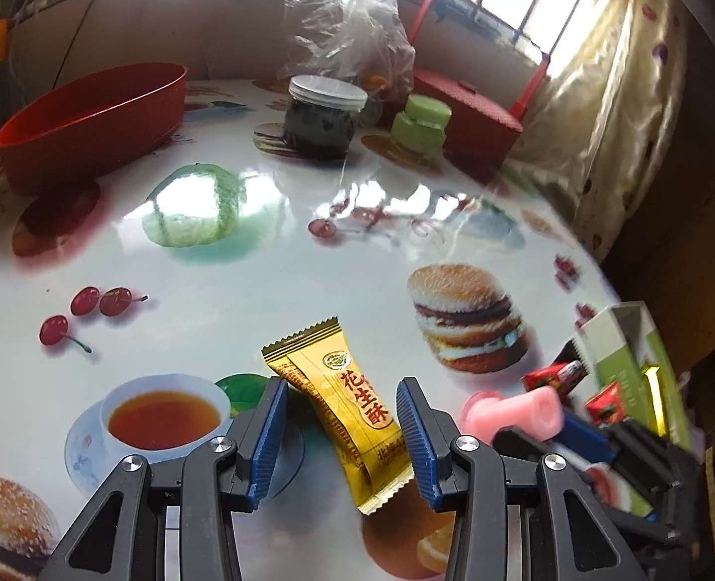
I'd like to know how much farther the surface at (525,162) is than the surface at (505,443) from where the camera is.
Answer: ~52.5 centimeters
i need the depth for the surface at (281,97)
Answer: ~32.7 centimeters
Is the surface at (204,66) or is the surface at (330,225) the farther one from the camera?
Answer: The surface at (204,66)
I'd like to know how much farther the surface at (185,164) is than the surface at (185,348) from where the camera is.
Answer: ~7.5 centimeters
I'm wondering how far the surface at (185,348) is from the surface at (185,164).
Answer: ~15.5 centimeters
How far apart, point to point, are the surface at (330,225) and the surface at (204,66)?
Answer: ~38.1 centimeters
